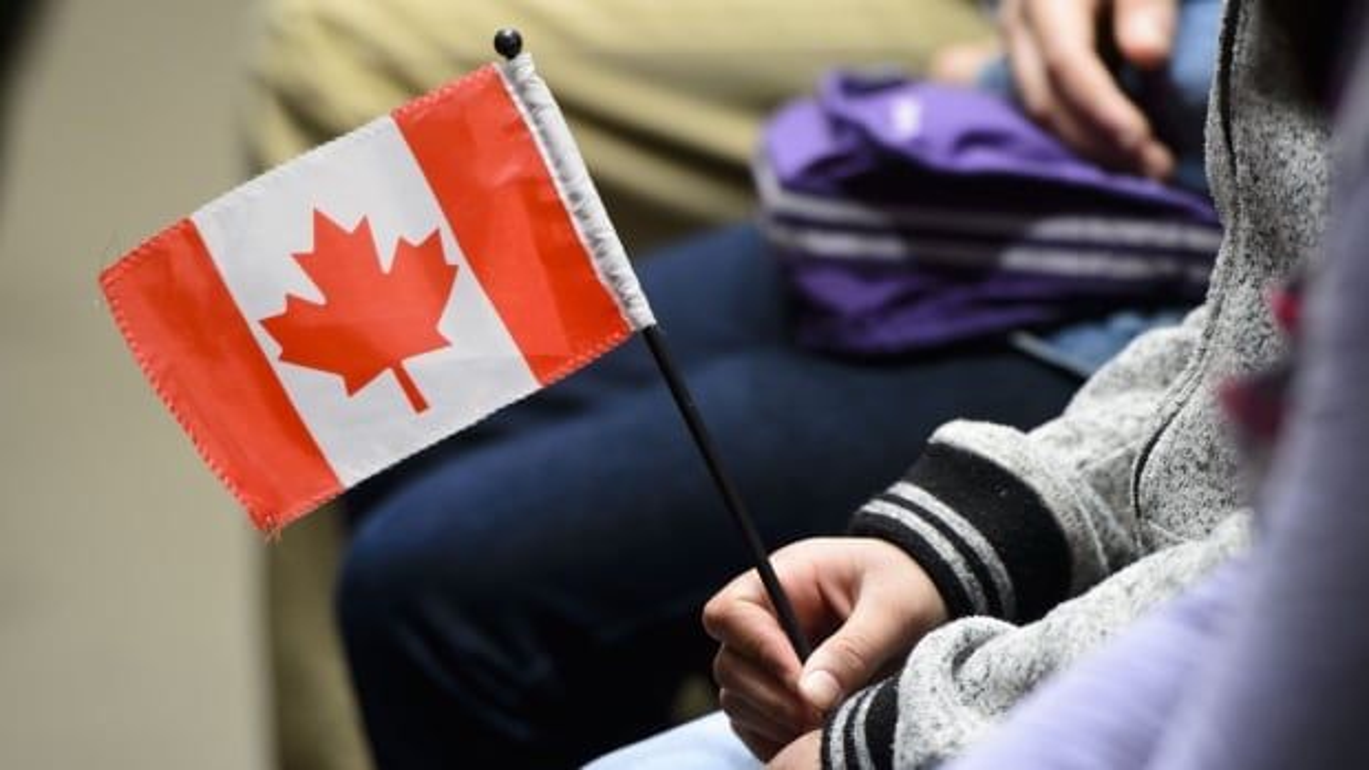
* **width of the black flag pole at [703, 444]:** 0.6 centimetres.
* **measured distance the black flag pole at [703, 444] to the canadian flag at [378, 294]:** 11.3 centimetres.
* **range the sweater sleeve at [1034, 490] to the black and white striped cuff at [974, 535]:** 2.7 centimetres.
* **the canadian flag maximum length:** 15.0 centimetres.
